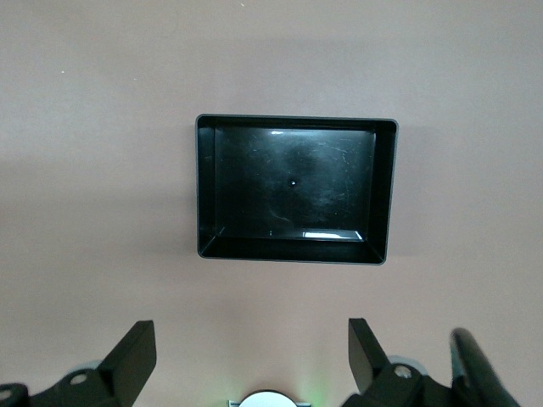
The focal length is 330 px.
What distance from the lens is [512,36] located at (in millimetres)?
558

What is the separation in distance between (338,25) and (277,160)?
10.28 inches

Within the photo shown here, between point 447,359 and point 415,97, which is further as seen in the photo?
point 447,359

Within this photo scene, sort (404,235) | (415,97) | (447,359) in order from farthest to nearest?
(447,359)
(404,235)
(415,97)

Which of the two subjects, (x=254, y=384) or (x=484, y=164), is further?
(x=254, y=384)

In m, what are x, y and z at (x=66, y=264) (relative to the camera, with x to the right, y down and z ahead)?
(-0.441, 0.126, 0.693)

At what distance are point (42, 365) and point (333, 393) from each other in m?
0.66

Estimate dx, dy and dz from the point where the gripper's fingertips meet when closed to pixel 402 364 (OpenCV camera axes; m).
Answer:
(0.053, -0.007, -0.056)

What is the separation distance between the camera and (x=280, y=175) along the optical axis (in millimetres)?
631

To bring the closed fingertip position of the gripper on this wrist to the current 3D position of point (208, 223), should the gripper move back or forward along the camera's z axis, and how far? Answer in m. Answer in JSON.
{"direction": "forward", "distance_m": 0.461}

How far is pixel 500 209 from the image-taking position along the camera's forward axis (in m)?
0.61

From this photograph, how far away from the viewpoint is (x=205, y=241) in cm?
61.5

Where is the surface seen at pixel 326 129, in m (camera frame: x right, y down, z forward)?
(0.097, -0.139, 0.606)

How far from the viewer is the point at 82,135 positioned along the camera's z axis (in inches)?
25.19

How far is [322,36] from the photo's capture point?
57.9 centimetres

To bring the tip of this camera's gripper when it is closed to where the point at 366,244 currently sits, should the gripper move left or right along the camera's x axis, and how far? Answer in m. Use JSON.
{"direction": "right", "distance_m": 0.189}

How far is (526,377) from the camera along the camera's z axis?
2.215 ft

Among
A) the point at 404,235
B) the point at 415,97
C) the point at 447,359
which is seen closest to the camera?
the point at 415,97

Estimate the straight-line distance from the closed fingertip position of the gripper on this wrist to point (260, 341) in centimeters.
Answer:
58.3

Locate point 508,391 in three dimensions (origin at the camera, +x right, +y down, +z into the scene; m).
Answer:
(0.493, 0.392, 0.684)

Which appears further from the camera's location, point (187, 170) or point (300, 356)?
point (300, 356)

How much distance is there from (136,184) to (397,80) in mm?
533

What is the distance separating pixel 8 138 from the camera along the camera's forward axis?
651 millimetres

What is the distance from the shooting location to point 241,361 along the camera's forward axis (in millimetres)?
710

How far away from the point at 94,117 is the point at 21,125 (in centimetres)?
15.3

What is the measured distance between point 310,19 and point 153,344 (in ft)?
1.94

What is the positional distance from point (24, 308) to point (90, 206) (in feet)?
0.96
